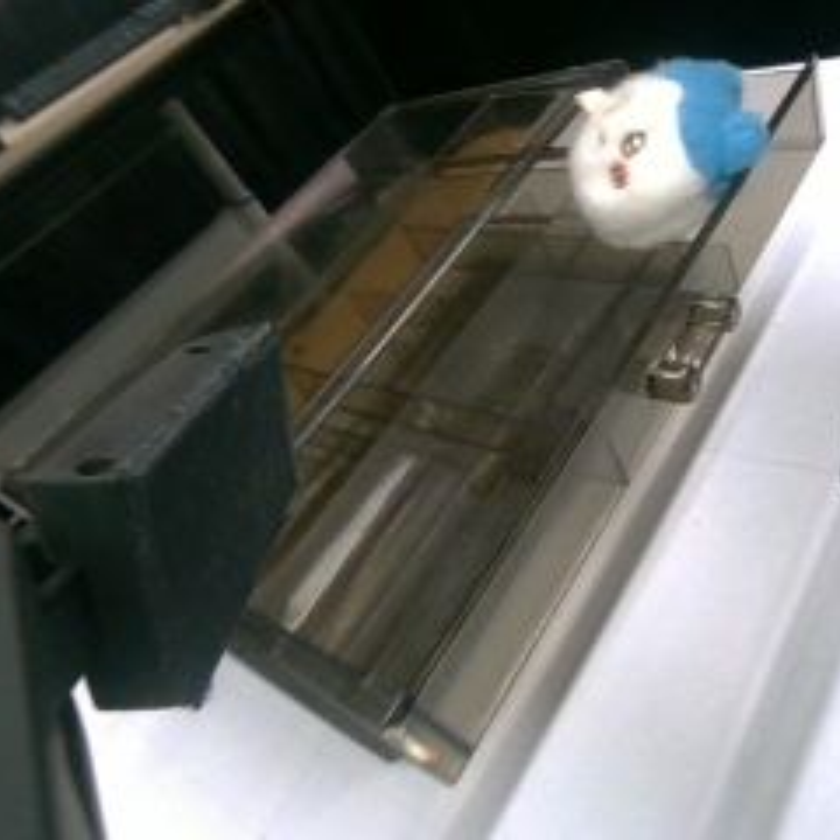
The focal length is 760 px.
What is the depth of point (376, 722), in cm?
14.3
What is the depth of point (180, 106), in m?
1.553
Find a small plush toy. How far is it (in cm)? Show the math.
Pixel: (670, 138)
Endpoints: (574, 185), (758, 116)
Apparent size = √((758 − 574)² + (185 − 116)²) = 197 px
Physical size ≈ 5.4 cm
Distance = focal length × physical size / apparent size = 760 × 5.4 / 197 = 20.8 cm
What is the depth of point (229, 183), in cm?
160.4
